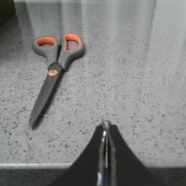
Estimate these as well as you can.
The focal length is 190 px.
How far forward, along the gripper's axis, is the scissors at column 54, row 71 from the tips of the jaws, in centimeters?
around 9.7 cm
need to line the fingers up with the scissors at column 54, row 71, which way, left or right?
left
